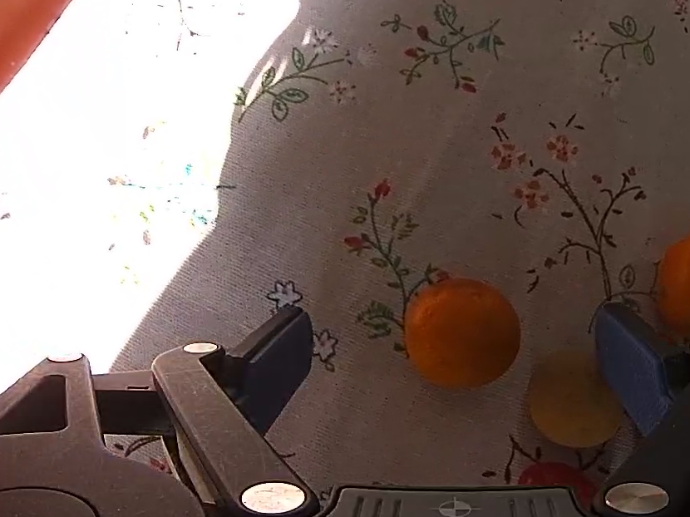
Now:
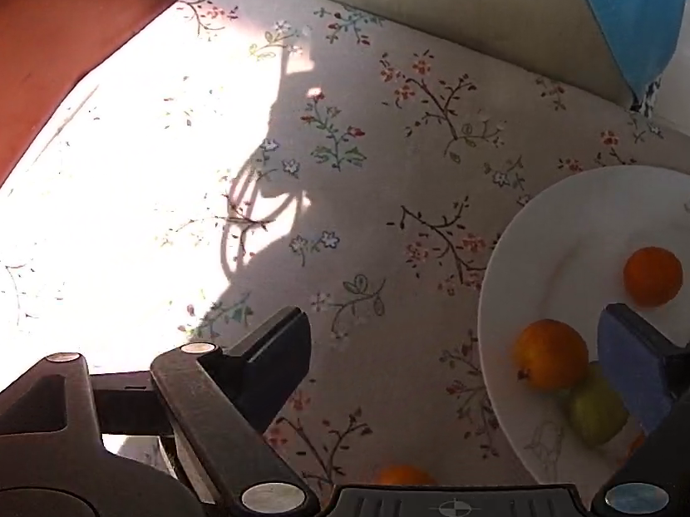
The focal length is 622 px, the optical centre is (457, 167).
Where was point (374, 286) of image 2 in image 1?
[643, 31]
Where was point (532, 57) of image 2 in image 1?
out of view
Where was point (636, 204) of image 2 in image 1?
out of view
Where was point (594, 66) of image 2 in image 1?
out of view
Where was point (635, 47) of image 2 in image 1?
out of view
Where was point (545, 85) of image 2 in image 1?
out of view
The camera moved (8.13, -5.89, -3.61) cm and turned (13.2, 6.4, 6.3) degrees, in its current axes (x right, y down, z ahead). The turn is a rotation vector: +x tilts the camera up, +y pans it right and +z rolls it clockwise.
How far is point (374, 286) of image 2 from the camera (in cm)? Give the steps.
Match in image 1: (643, 31)
Lens distortion: too large to triangulate
Depth ≈ 28.2 cm
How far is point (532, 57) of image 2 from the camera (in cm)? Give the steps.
Match in image 1: out of view, so can't triangulate
Depth ≈ 37.8 cm
